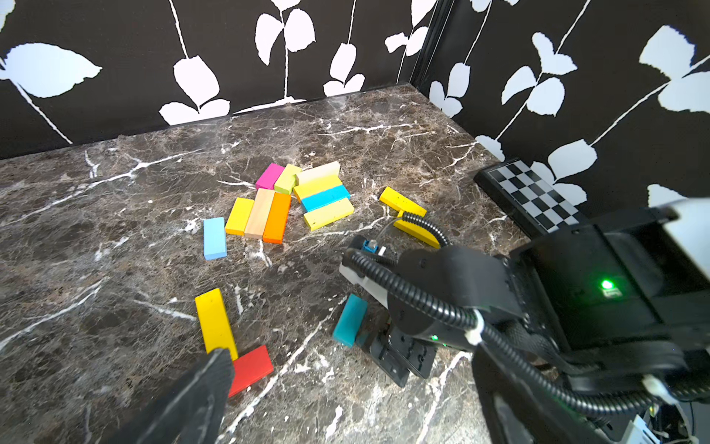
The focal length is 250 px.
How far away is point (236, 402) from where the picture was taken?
0.920 feet

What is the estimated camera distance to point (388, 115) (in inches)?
27.00

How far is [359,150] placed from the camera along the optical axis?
577mm

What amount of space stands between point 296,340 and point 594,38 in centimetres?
76.2

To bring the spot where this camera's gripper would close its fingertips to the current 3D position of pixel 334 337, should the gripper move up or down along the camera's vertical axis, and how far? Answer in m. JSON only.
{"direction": "down", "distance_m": 0.100}

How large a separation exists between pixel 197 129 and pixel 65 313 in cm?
35.8

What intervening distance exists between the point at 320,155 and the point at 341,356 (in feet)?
1.220

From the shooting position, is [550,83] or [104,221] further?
[550,83]

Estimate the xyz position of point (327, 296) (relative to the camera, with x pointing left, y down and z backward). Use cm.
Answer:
(3.1, 11.2, -36.9)

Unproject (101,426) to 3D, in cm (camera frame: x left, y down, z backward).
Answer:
(25.2, 20.1, -25.2)

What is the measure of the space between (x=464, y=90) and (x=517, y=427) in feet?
2.774

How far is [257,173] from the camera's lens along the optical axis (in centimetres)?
48.3

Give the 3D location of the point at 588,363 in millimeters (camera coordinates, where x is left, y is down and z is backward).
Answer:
(-142, 82, -147)

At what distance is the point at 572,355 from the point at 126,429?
8.41 inches

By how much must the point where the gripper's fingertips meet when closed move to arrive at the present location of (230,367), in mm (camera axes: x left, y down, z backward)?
(46, 5, -1)

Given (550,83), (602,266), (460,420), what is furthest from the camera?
(550,83)

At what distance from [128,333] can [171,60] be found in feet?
1.468

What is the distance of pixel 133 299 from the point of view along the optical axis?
32.2 cm

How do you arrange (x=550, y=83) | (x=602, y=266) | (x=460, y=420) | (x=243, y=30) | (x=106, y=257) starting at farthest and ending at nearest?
(x=550, y=83)
(x=243, y=30)
(x=106, y=257)
(x=460, y=420)
(x=602, y=266)

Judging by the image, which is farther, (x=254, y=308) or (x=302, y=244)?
(x=302, y=244)

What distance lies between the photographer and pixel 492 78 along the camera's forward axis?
677 mm

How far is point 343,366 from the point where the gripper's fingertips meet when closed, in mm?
260

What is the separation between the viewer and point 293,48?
0.582 m

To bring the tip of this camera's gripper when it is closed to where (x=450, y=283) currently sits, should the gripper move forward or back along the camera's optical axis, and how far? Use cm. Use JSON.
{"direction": "forward", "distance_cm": 5.3}

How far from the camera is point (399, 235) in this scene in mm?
459

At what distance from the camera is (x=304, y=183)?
1.534 ft

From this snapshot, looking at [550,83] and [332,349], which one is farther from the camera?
[550,83]
